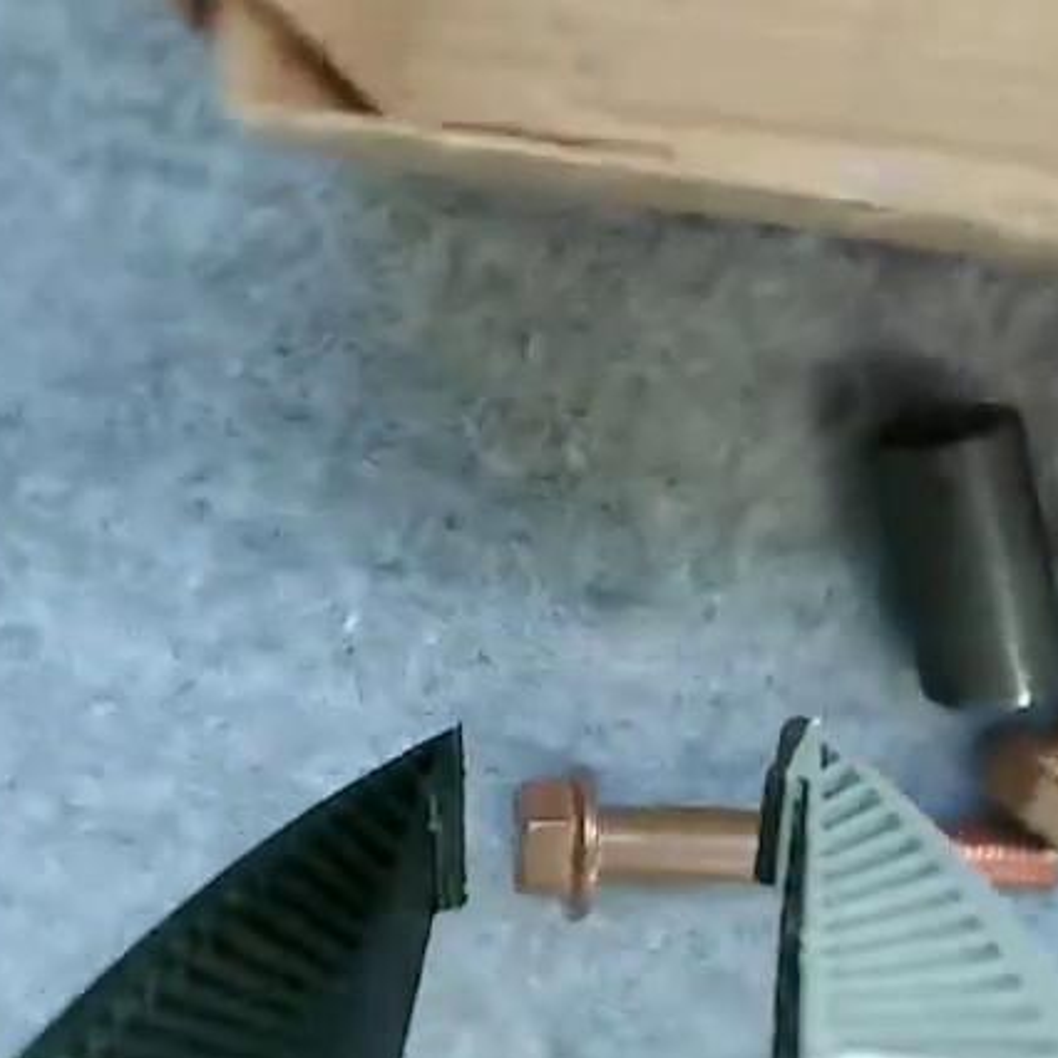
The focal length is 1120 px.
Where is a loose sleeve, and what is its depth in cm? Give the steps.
Pixel: (959, 560)
Endpoints: (932, 397), (994, 709)
Size in pixels = sqrt((994 - 932)^2 + (709 - 397)^2) = 318 px
Physical size: about 3.8 cm
Depth = focal length * physical size / size in pixels = 1120 * 3.8 / 318 = 13.4 cm
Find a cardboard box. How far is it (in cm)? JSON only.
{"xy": [843, 100], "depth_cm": 11.7}
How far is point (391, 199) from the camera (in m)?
0.123
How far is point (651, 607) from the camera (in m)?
0.139
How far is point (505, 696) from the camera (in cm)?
14.3
